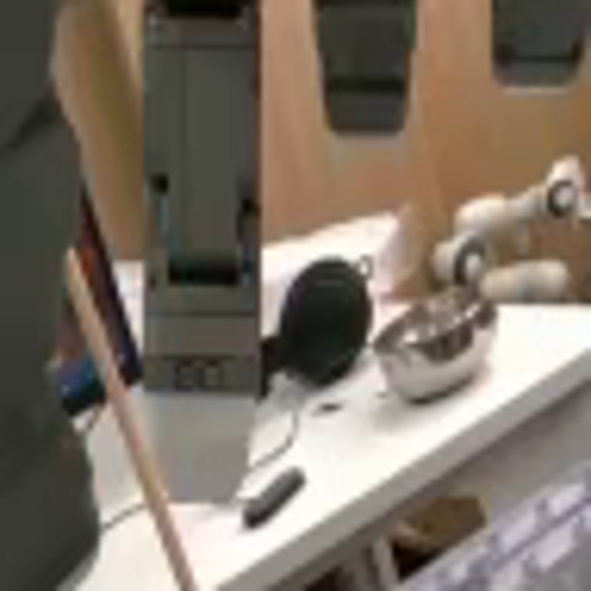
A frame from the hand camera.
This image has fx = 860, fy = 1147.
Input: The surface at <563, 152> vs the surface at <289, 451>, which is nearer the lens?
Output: the surface at <289, 451>
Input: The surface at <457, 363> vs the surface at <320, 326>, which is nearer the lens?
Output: the surface at <457, 363>
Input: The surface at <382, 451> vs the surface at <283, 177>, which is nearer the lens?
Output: the surface at <382, 451>
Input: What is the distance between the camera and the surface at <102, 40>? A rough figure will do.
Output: 2.63 meters
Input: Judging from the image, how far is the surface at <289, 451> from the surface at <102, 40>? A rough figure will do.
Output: 2.03 meters
